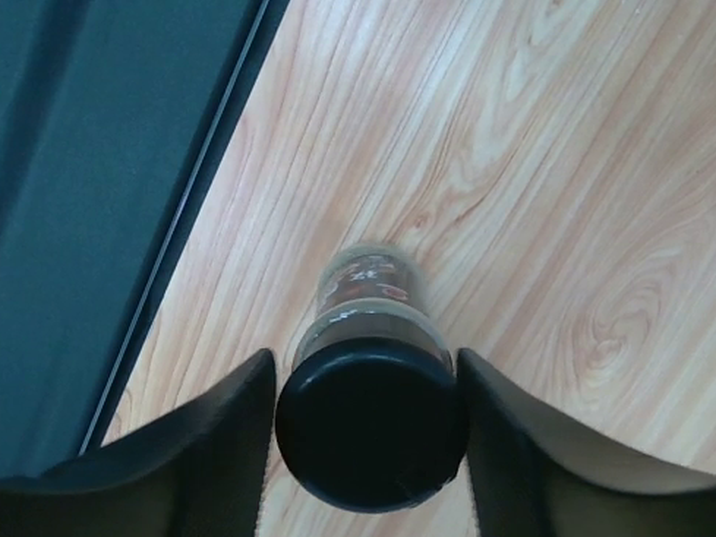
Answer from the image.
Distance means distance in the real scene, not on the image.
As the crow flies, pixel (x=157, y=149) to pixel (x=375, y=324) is 4.7 in.
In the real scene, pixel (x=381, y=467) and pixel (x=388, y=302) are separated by 1.6 in, point to point.
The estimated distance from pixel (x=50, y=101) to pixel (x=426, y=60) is 5.1 in.
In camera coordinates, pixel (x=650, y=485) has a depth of 2.3 in.
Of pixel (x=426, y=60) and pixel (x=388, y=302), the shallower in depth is pixel (x=388, y=302).
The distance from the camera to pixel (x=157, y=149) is 7.9 in.
